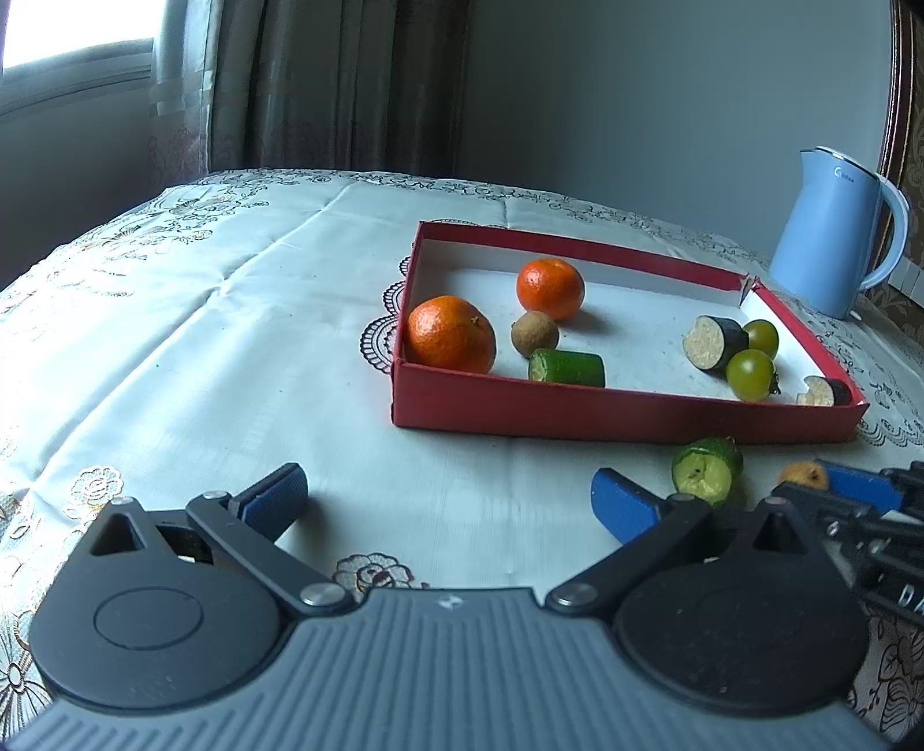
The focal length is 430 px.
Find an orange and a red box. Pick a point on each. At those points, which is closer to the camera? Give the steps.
Orange: at (450, 335), depth ≈ 18.5 cm
Red box: at (643, 301), depth ≈ 32.4 cm
Comparison: 18.5 < 32.4
Answer: orange
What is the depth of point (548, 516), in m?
0.15
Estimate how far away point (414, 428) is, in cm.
18.7
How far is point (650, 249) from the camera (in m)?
0.47
